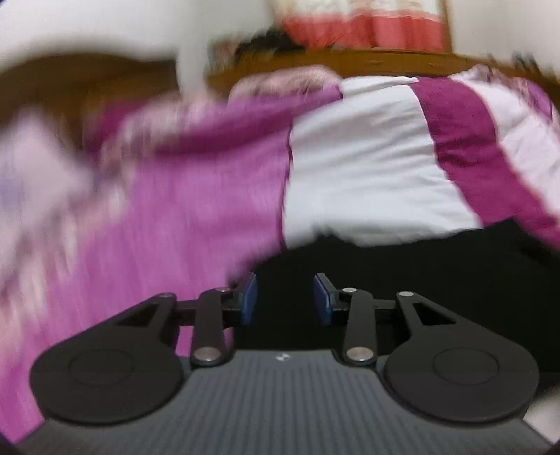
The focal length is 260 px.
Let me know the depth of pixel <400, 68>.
Estimated at 1.779 m.
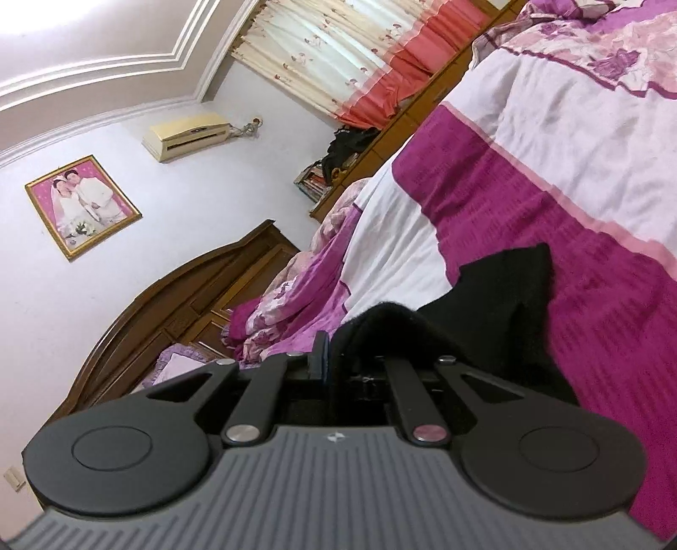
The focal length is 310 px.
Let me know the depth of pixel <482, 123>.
Estimated at 0.519 m.
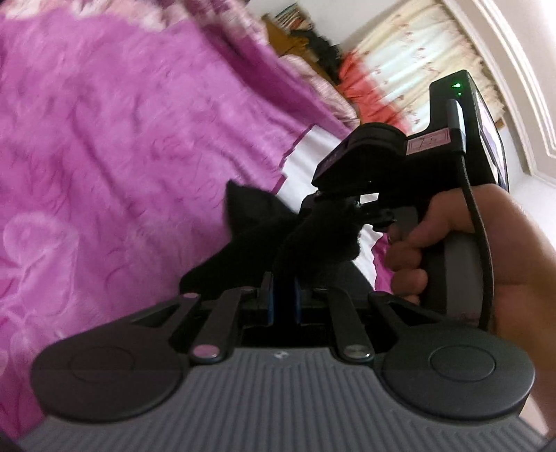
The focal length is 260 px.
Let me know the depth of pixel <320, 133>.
Estimated at 0.645 m.
